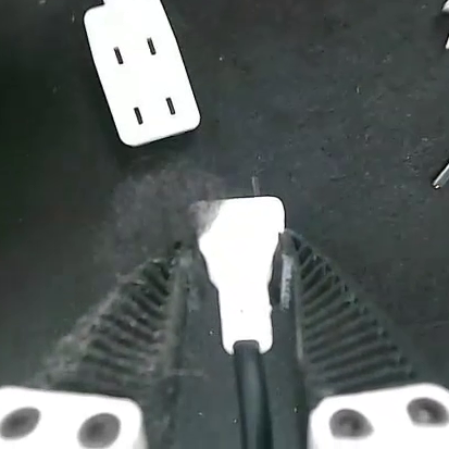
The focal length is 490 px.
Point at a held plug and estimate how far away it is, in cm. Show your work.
Pixel: (241, 238)
Endpoints: (240, 198), (240, 339)
Span in pixels = 339 − 198 = 141 px
True span ≈ 3.4 cm
Depth = focal length × true span ÷ span in pixels = 490 × 3.4 ÷ 141 = 11.8 cm
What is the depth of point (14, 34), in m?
0.179
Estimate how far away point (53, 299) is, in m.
0.195
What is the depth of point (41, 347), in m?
0.197
